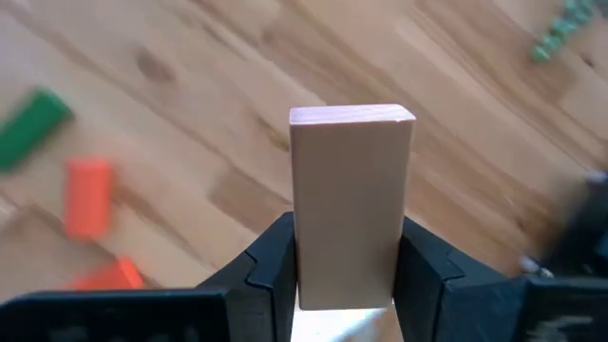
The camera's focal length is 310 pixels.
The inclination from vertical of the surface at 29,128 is 88 deg.
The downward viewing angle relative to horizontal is 84 deg.
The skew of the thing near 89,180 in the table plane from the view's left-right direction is 81 deg.
